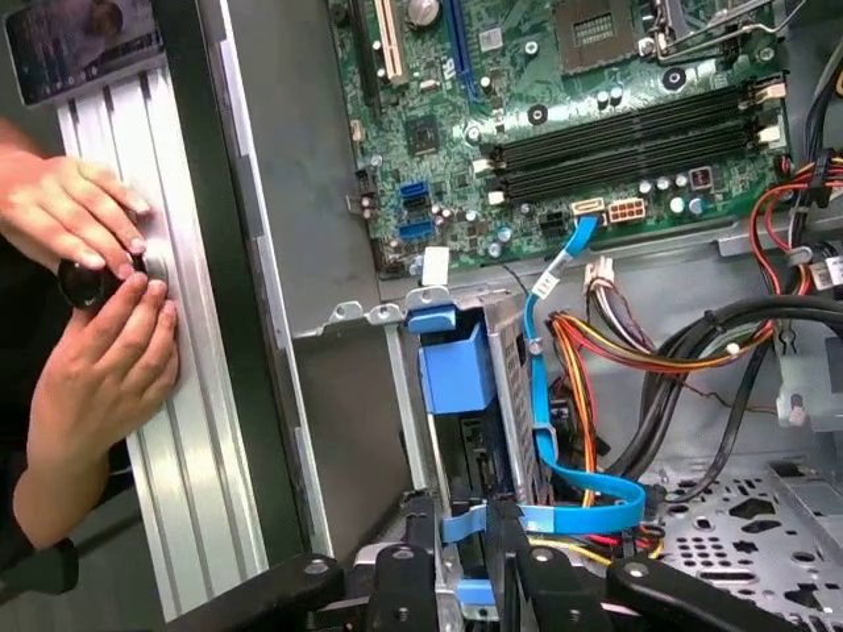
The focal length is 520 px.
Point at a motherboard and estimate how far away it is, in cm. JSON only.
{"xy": [507, 119], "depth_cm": 31.7}
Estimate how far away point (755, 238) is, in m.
0.273
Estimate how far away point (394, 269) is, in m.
0.343
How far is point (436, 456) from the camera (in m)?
0.208
